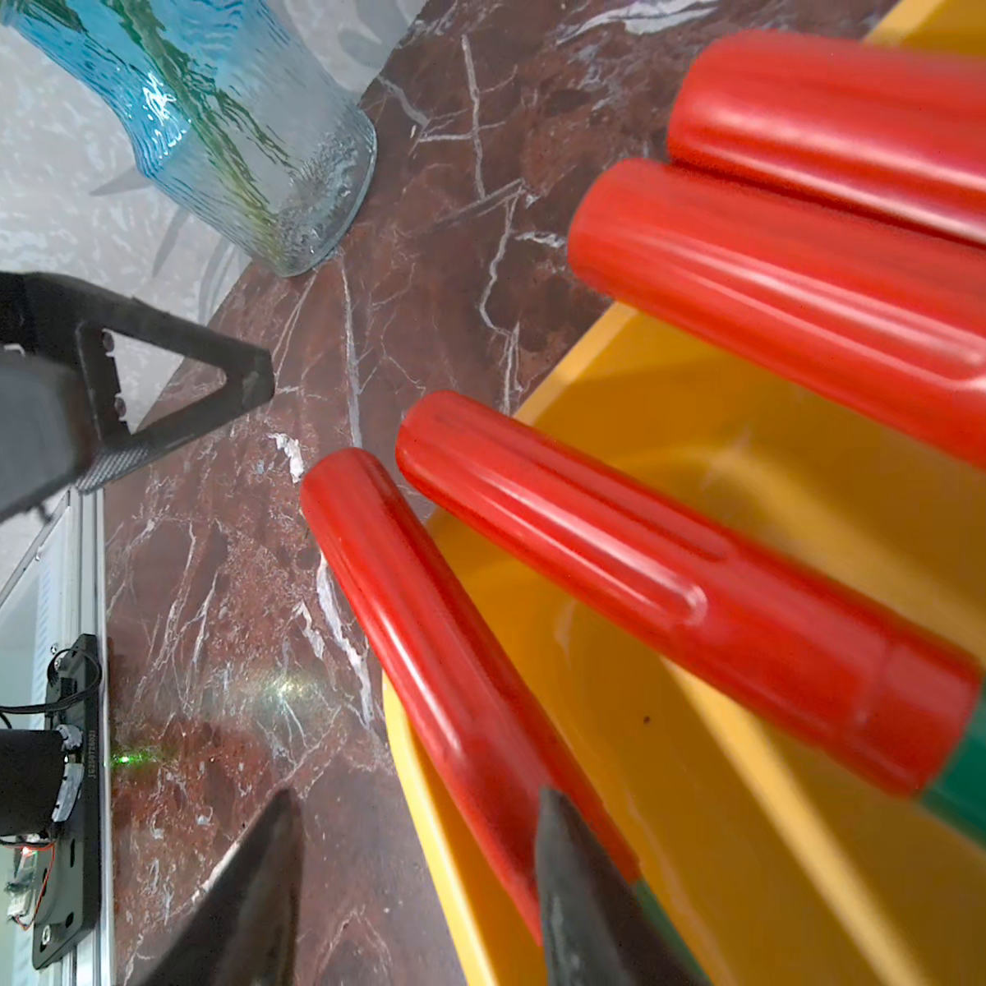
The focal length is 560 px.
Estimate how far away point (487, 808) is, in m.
0.105
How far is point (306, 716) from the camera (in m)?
0.271
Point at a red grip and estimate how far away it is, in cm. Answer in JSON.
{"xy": [780, 638], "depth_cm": 8.9}
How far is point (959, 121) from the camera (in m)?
0.087
